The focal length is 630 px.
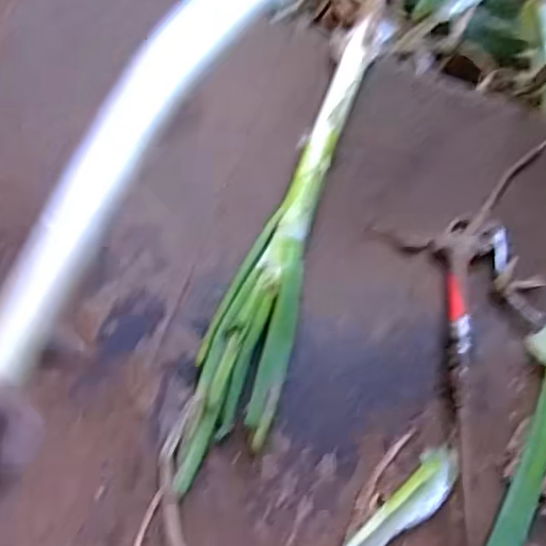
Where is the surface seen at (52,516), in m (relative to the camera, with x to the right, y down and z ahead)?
(-0.181, 0.200, 0.539)

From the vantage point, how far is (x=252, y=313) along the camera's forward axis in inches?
21.86

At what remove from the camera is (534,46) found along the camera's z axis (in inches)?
27.51

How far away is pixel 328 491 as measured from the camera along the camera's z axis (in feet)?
1.822

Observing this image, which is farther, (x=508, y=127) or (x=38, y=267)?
(x=508, y=127)

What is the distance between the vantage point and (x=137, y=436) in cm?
55.7

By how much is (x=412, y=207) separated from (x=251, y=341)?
0.661 ft

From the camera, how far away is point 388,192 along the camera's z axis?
606 mm

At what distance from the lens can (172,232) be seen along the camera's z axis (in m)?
0.594

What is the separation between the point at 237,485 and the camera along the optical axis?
551 mm

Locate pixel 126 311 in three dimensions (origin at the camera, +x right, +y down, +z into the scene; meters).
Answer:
(-0.133, 0.034, 0.581)

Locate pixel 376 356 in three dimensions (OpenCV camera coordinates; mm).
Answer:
(96, 76, 586)

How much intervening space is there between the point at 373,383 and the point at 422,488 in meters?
0.097

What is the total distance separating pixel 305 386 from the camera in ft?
1.877

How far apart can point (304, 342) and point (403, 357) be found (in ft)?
0.305

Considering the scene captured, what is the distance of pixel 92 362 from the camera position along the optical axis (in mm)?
571

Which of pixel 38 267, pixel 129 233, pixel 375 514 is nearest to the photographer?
pixel 38 267

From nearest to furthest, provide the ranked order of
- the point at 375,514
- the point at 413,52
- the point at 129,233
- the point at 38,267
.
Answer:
1. the point at 38,267
2. the point at 375,514
3. the point at 129,233
4. the point at 413,52

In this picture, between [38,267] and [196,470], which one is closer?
[38,267]

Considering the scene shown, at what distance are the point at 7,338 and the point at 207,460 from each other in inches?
10.86

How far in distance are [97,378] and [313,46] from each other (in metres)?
0.399

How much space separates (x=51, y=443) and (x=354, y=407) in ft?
0.868

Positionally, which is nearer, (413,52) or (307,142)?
(307,142)
